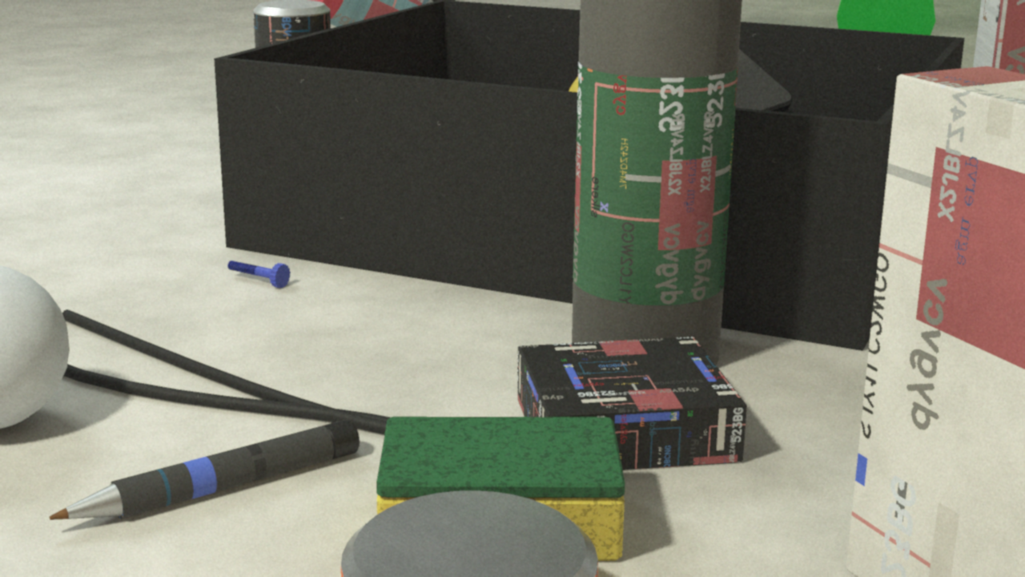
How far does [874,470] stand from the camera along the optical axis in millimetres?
484

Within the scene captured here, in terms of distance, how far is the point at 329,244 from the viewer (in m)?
0.832

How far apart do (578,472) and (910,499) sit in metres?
0.119

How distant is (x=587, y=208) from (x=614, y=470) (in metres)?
0.186

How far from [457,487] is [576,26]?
0.608 meters

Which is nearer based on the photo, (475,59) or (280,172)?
(280,172)

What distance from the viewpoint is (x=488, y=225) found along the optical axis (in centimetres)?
78.2

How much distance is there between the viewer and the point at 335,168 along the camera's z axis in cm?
81.4

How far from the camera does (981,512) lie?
1.441 feet

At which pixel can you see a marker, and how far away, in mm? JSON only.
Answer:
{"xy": [216, 472], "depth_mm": 551}

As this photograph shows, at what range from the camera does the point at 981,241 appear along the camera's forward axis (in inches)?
16.63

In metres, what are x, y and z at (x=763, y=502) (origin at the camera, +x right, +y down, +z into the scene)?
(0.102, 0.087, 0.555)

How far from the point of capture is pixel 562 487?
19.63 inches

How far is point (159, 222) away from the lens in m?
0.917

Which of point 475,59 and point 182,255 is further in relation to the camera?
point 475,59

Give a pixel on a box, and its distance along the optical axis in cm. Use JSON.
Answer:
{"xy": [640, 397], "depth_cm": 58.4}

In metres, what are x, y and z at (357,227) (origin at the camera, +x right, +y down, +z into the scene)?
(-0.093, -0.036, 0.820)

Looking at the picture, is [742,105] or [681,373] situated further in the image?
[742,105]

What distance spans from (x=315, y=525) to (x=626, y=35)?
258 millimetres
